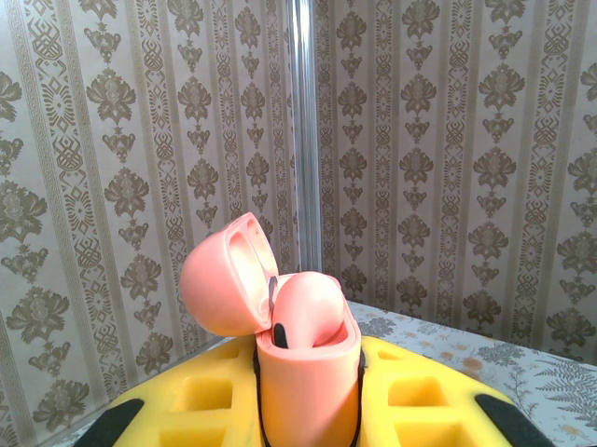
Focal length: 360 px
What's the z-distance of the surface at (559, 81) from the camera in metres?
0.556 m.
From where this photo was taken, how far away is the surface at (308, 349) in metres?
0.067 m.
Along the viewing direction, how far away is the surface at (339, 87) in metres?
0.778 m.
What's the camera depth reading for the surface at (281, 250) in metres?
0.850 m.
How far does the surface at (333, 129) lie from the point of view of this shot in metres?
0.809 m.
